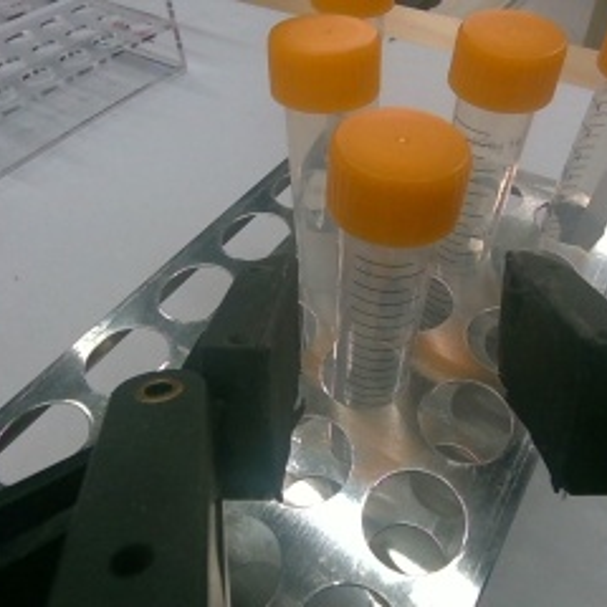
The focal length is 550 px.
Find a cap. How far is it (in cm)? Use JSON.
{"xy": [322, 44], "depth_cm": 9.7}
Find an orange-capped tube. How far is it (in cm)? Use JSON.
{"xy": [400, 150], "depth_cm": 7.8}
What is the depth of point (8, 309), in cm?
22.9
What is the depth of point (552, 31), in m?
0.104
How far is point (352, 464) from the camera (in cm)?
10.5
